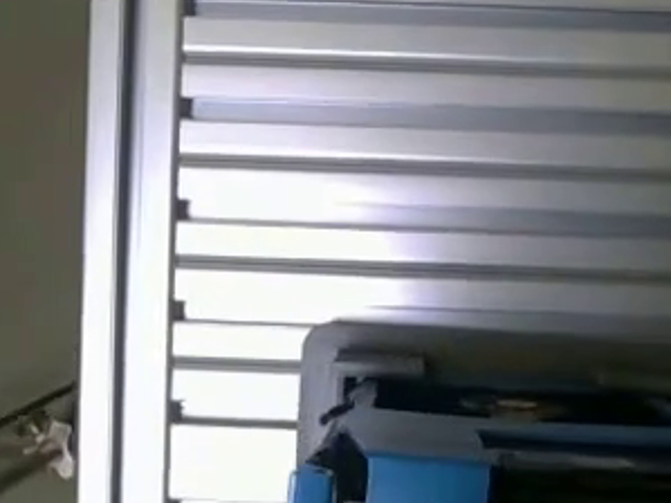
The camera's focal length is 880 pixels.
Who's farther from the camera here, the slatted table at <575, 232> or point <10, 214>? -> point <10, 214>
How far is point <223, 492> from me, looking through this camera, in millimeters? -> 350 mm
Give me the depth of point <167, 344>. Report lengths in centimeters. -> 35.3 cm
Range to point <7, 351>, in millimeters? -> 1188 mm
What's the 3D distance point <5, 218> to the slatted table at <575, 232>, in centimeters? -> 100.5 cm
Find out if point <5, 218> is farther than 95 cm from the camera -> yep
